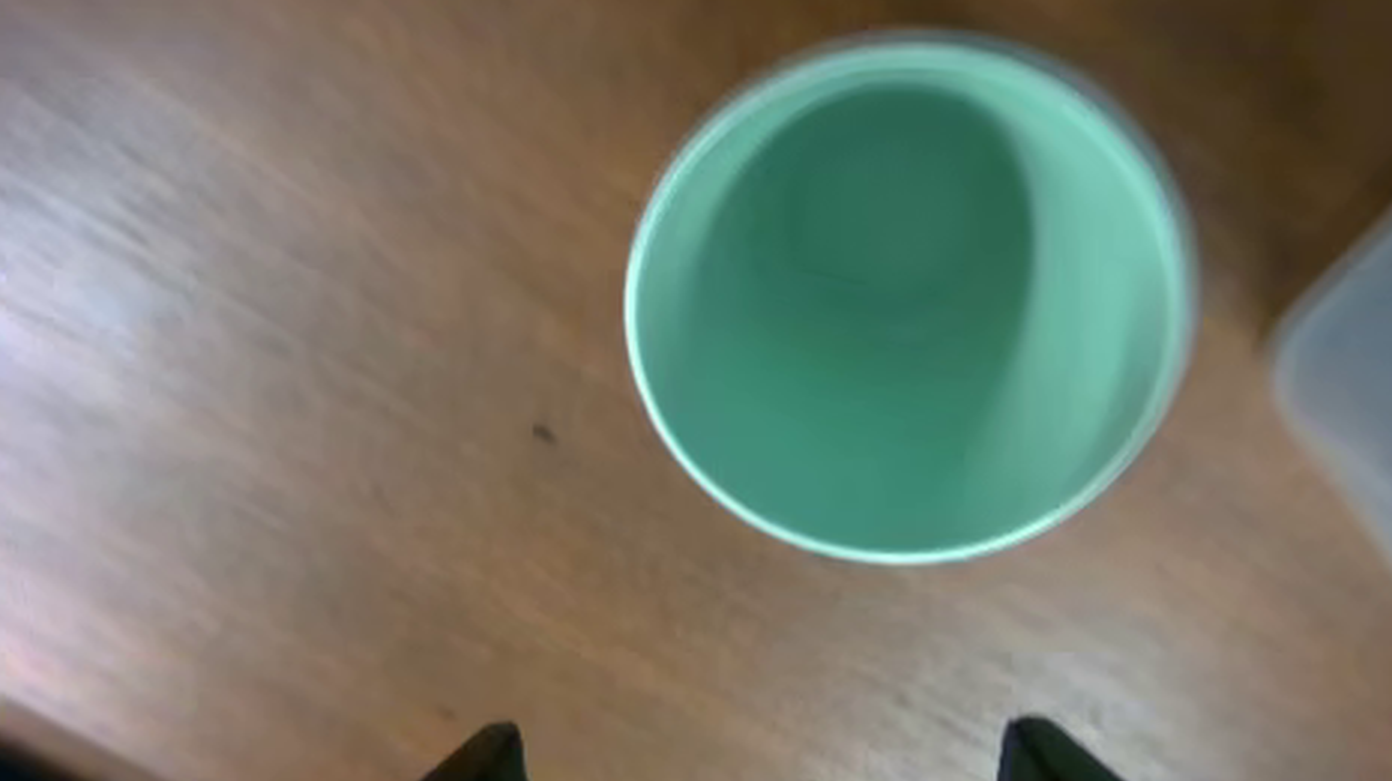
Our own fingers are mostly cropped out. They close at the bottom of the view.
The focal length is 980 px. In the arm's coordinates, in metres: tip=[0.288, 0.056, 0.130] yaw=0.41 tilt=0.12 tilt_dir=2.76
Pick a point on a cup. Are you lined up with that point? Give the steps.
Cup: pixel (908, 273)
Going straight down, the gripper lands at: (806, 493)
Offset right in the image ≈ 0.018 m
Offset up in the image ≈ 0.019 m
Image right, in the arm's axes = (cos(yaw), sin(yaw)) = (cos(0.41), sin(0.41)) = (0.917, 0.399)
Image up, in the arm's axes = (-sin(yaw), cos(yaw)) = (-0.399, 0.917)
Move = offset right · image right + offset up · image up = 0.018 · (0.917, 0.399) + 0.019 · (-0.399, 0.917) = (0.009, 0.025) m
Target = tip + move = (0.288, 0.056) + (0.009, 0.025) = (0.297, 0.081) m
Length of the move = √(0.009² + 0.025²) = 0.027 m
Lined up (within 0.02 m)? 0.027 ≥ 0.02, so no
